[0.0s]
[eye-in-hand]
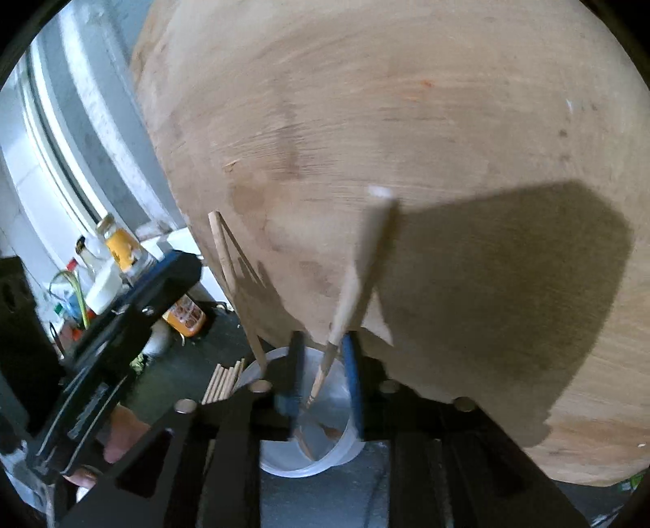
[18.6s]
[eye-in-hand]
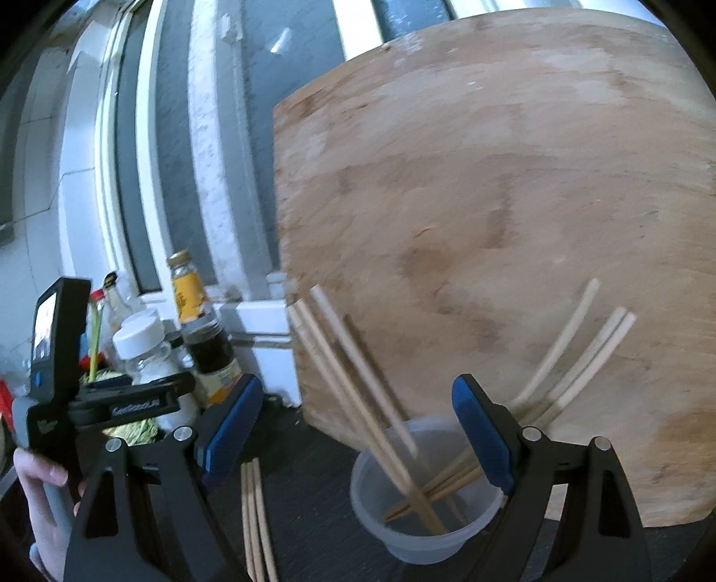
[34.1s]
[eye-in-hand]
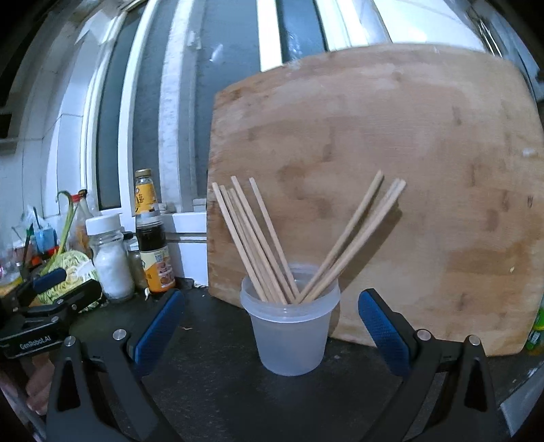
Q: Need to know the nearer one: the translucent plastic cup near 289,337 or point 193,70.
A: The translucent plastic cup near 289,337
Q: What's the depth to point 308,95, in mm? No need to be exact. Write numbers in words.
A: Two hundred twenty-seven millimetres
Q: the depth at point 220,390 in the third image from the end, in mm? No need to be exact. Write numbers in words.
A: Two hundred eighty millimetres
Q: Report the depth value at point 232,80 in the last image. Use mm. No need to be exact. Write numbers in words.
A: Three hundred thirty-six millimetres
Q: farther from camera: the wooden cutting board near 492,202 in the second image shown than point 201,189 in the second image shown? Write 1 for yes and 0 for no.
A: 0
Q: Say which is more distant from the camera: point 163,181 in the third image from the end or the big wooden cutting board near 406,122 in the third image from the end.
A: Point 163,181 in the third image from the end
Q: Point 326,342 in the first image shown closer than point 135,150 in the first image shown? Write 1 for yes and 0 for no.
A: 1
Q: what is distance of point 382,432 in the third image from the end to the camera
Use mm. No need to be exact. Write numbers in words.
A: Sixty-one millimetres
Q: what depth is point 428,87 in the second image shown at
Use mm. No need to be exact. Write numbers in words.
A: One hundred thirty-seven millimetres
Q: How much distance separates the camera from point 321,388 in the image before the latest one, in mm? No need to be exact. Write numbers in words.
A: Two hundred eighty-five millimetres
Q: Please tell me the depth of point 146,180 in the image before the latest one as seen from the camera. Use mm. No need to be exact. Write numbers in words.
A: Three hundred thirteen millimetres
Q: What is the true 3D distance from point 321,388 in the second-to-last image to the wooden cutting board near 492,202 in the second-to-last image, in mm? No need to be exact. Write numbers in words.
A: Two hundred forty-two millimetres
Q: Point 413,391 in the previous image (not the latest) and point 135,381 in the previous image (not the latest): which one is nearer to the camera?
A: Point 413,391 in the previous image (not the latest)
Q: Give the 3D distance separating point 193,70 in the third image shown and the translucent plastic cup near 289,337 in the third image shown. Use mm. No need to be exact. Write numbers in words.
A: Five hundred sixty-five millimetres
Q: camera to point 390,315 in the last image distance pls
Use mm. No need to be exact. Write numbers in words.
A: Seventy-seven millimetres
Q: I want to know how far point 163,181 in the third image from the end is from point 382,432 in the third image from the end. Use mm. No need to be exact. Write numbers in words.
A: Three hundred ninety millimetres
